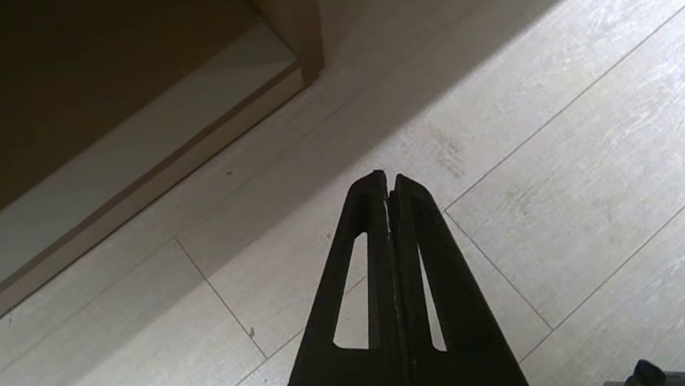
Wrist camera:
camera range to the spot at (188, 262):
66 cm.
depth to the spot at (73, 326):
64 cm.
the spot at (530, 297) depth value:
64 cm.
the spot at (96, 279) distance from viewpoint:
66 cm.
real distance the spot at (96, 279) to the spot at (557, 228):
59 cm.
